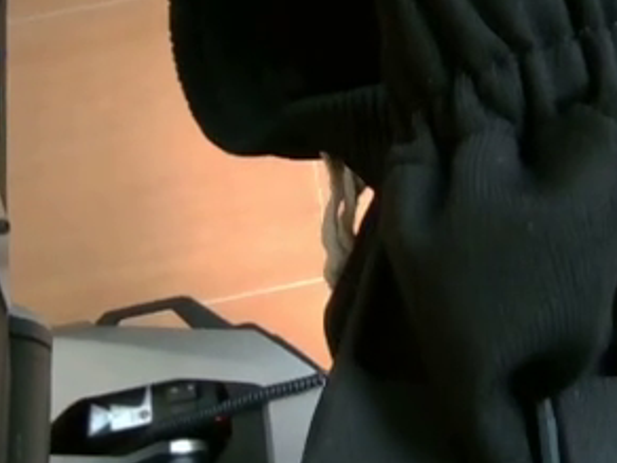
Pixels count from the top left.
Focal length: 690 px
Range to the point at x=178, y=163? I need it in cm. 147.5 centimeters.
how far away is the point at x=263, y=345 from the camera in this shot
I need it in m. 1.052 meters.
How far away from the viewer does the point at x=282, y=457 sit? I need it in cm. 97.1 centimeters.
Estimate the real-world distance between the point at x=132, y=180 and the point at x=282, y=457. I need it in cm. 73.4 centimeters.
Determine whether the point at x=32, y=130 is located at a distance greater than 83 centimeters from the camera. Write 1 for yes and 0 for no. 1
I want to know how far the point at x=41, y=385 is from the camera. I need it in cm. 51.2 centimeters.
